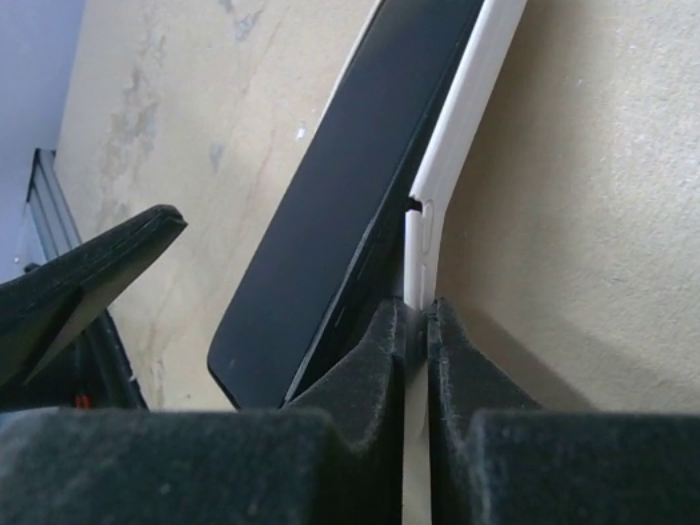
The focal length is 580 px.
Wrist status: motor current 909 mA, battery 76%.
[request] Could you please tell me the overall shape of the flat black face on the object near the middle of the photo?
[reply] Long rectangle with clipped or rounded corners
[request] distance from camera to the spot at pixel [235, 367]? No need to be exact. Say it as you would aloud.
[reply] One hundred eighty millimetres
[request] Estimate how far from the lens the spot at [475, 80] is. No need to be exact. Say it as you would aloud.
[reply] One hundred thirty-nine millimetres
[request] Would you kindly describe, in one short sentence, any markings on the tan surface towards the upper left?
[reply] It has irregular greyish worn patches and scuffs.
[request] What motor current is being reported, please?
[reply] 909 mA
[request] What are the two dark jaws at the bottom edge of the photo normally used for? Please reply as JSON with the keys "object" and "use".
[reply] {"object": "gripper jaws", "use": "grasping and holding objects"}
